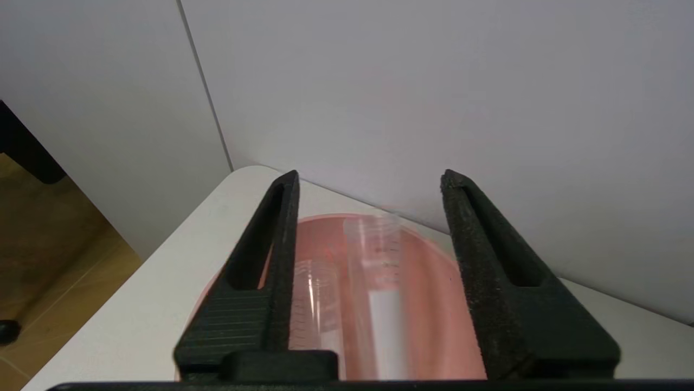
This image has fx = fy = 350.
The range from the camera to the surface at (296, 73) is 243 millimeters.
The surface at (666, 59) lies at roughly 151 millimeters from the camera.
Between the surface at (656, 196) and the surface at (610, 155), the distance is 38 millimeters.
The camera is separated from the surface at (424, 42) by 190 millimeters.
The surface at (610, 155) is at a depth of 191 millimeters.
Along the camera's viewing axis, the surface at (656, 196) is 196 millimeters out.
